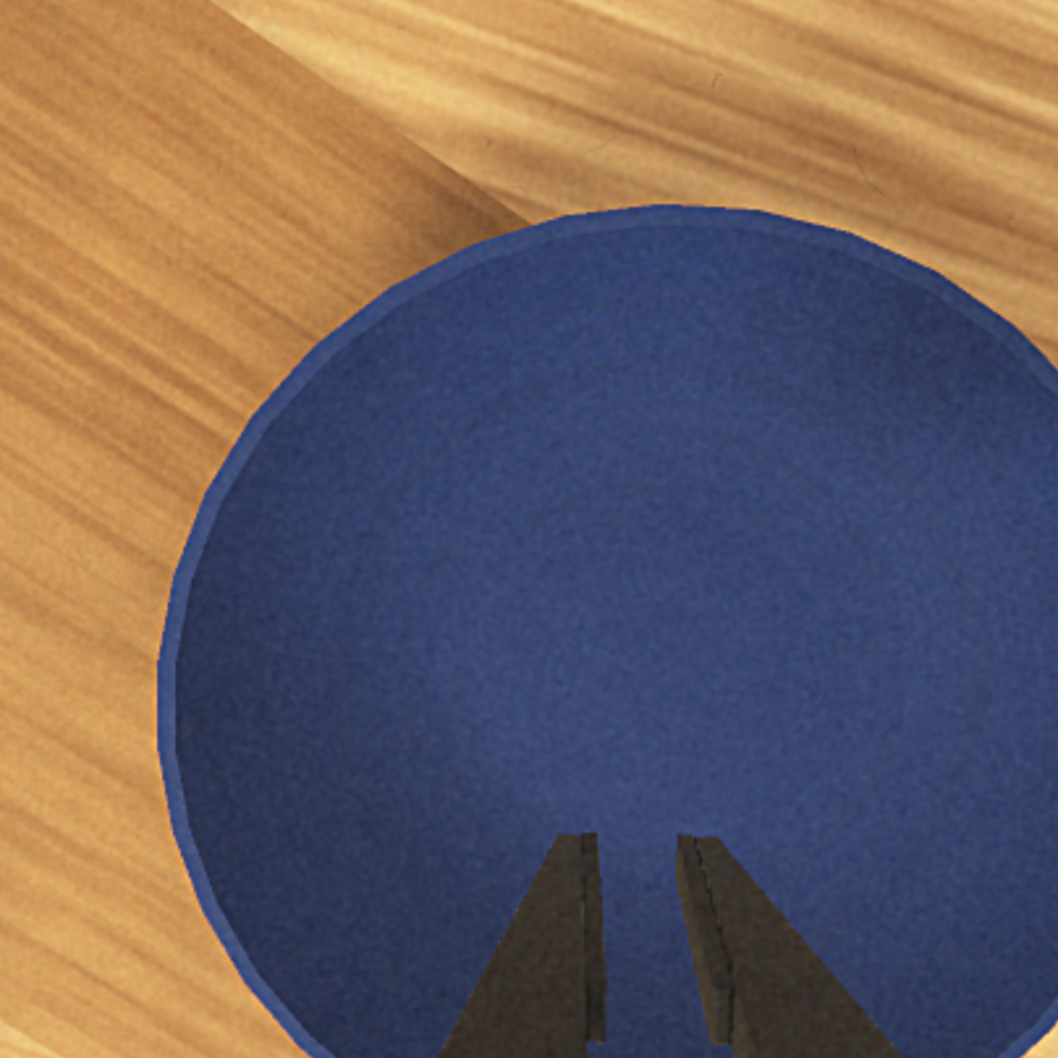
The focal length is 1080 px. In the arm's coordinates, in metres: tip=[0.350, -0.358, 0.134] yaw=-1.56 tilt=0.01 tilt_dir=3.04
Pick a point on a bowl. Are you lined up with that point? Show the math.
Bowl: pixel (666, 642)
Spot straight below the gripper: (616, 703)
Offset right in the image ≈ 0.010 m
Offset up in the image ≈ 0.013 m
Image right, in the arm's axes = (cos(yaw), sin(yaw)) = (cos(-1.56), sin(-1.56)) = (0.011, -1.000)
Image up, in the arm's axes = (-sin(yaw), cos(yaw)) = (1.000, 0.011)
Move = offset right × image right + offset up × image up = 0.010 × (0.011, -1.000) + 0.013 × (1.000, 0.011) = (0.013, -0.010) m
New position = tip + move = (0.350, -0.358) + (0.013, -0.010) = (0.363, -0.368) m
Distance to move = √(0.013² + (-0.010)²) = 0.016 m
Lined up (within 0.02 m)? 0.016 < 0.02, so yes
